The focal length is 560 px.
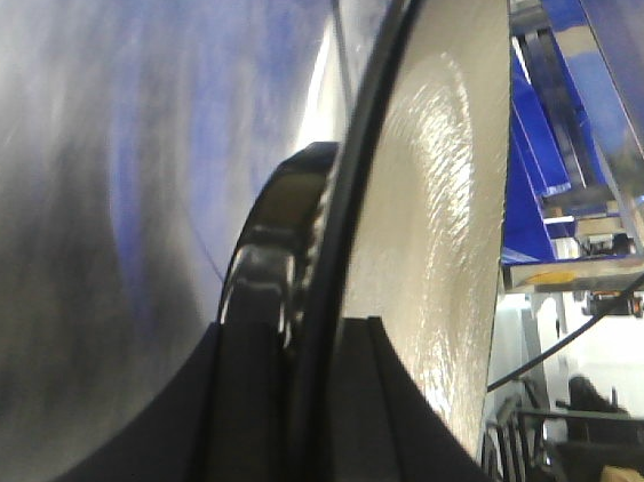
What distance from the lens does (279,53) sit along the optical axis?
318mm

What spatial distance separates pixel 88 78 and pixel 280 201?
0.108 metres

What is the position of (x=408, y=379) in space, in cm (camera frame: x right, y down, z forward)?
(1.4, 2.2, 9.2)

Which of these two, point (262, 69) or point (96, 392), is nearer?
point (96, 392)

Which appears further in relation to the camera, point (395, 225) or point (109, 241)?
point (109, 241)

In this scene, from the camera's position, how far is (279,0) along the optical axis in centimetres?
31.6

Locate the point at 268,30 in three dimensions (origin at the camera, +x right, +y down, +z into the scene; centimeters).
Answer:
(-3.0, -11.6, 30.7)

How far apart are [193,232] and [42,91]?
0.290ft

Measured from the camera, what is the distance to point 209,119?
0.260 m

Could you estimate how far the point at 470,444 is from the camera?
22.6cm

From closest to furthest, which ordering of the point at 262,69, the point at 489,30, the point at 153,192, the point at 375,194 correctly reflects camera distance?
the point at 375,194, the point at 489,30, the point at 153,192, the point at 262,69

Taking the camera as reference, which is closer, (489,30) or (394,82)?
(394,82)

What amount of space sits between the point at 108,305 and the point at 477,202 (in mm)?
152

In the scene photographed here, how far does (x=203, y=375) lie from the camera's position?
3.60 inches

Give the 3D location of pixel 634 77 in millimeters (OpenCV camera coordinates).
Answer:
(365, -193, 681)

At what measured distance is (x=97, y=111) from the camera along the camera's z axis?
198 millimetres

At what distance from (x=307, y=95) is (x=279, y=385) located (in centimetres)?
27.8

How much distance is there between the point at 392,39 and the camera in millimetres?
104

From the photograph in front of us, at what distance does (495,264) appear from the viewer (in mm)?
263

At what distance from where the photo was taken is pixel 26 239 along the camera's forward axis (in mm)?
174

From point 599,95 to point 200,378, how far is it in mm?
729

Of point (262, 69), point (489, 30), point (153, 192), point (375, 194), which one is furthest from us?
point (262, 69)
